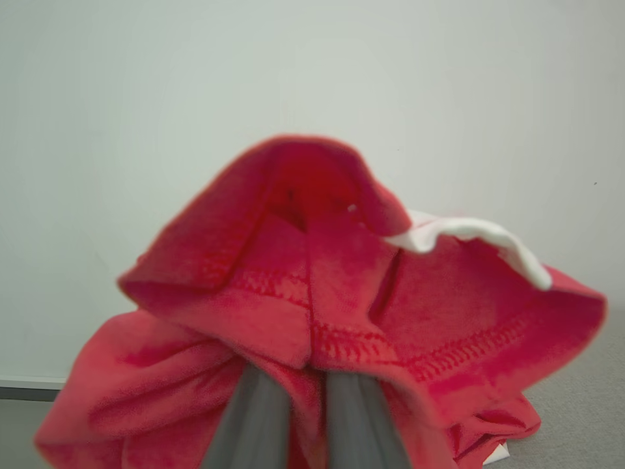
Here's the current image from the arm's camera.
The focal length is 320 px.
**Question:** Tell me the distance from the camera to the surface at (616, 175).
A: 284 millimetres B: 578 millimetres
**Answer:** B

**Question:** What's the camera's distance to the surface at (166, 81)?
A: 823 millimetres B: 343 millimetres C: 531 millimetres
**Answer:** C

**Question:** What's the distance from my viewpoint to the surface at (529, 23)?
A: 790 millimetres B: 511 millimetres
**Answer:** B

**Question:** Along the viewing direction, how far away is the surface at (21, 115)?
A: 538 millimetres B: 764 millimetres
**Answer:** A

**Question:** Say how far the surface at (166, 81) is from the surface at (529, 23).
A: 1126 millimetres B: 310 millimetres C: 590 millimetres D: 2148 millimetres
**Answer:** C

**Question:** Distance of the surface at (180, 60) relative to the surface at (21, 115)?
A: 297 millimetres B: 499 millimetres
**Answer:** A

